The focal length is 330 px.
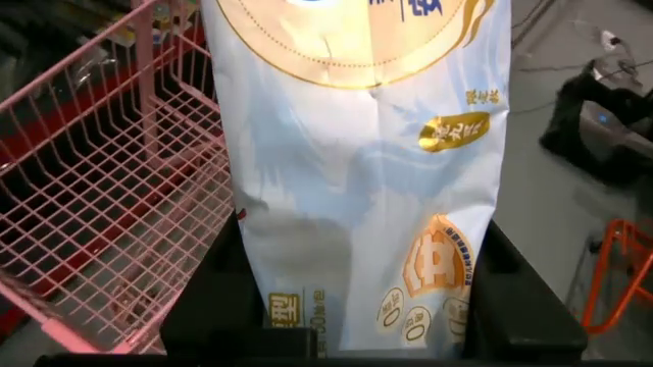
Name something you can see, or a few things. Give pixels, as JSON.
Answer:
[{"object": "pale blue bag", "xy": [356, 153]}]

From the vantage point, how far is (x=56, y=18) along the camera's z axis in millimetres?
731

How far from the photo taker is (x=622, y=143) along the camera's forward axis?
1.24 m

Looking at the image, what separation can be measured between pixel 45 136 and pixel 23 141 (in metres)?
0.03

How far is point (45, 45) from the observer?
2.249 feet

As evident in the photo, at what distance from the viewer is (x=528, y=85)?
179.5 cm

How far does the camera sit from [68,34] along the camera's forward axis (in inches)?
28.37

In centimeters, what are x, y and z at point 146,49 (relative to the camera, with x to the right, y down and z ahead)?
(-30.4, -23.8, 58.6)

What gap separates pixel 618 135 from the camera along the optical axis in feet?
4.09

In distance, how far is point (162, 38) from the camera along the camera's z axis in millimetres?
779

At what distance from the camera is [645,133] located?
1.26m

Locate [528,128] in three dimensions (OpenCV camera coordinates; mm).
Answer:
(1011, -276, 1627)

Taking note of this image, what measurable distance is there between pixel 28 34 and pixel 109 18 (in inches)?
6.15
